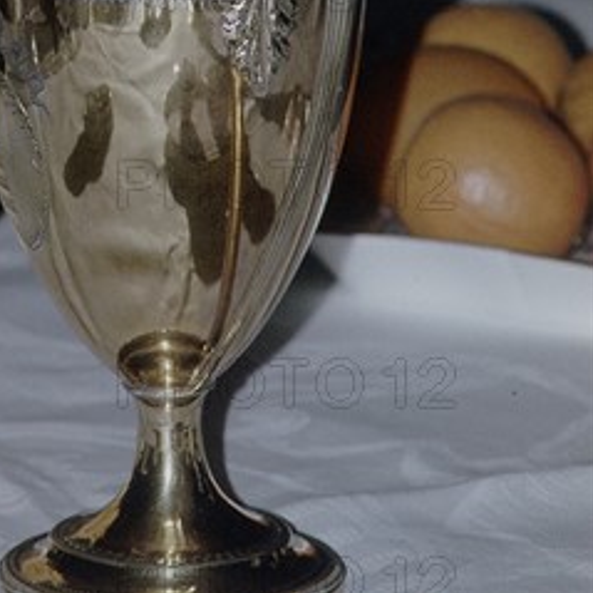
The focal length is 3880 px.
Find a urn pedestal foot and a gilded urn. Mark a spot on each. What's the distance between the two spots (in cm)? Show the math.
Urn pedestal foot: pixel (172, 549), depth ~ 126.0 cm
Gilded urn: pixel (157, 95), depth ~ 118.8 cm
Difference in the image plane ~ 14.8 cm
Depth difference = 126.0 - 118.8 = 7.2 cm
Distance = sqrt(difference in the image plane**2 + depth difference**2) = sqrt(14.8**2 + 7.2**2) = 16.5 cm
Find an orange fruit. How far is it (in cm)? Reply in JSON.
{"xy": [415, 102], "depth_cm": 151.8}
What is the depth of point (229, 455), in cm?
137.1
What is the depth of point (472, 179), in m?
1.48
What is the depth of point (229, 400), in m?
1.42
